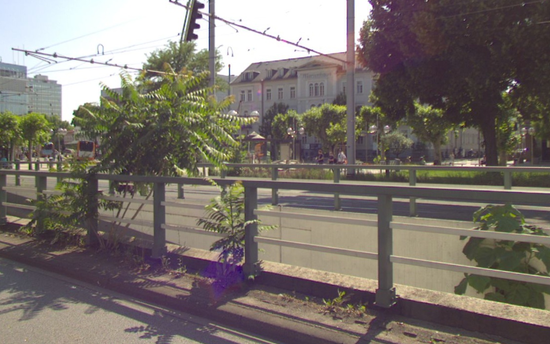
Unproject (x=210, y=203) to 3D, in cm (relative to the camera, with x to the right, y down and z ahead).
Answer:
(-154, 71, 1147)

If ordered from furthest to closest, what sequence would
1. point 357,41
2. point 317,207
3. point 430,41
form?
1. point 357,41
2. point 430,41
3. point 317,207

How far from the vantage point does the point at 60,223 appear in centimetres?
1458

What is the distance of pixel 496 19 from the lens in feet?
63.4

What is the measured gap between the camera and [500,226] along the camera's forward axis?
7957 millimetres

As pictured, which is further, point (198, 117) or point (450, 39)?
point (450, 39)

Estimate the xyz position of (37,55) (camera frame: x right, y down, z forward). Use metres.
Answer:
(-9.59, -4.58, 18.78)

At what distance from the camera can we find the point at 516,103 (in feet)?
89.5

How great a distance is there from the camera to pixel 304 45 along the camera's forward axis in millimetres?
18331

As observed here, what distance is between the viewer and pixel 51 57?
19.1 m

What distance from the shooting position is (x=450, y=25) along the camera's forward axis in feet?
63.9

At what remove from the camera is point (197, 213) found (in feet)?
38.8

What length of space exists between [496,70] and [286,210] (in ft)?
48.3

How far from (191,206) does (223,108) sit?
5.64 meters

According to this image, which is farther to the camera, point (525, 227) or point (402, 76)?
point (402, 76)

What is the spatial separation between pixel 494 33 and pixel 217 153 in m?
16.9

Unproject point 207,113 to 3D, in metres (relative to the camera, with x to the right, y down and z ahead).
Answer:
(-0.97, -0.80, 6.84)

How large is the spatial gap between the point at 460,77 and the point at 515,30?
2814 millimetres

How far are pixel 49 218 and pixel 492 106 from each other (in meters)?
19.6

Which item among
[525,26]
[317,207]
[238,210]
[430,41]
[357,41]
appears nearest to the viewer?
[317,207]

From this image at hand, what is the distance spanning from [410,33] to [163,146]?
1748 cm

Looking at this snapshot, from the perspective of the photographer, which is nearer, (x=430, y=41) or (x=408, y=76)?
(x=430, y=41)

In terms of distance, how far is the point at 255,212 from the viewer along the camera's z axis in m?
10.8
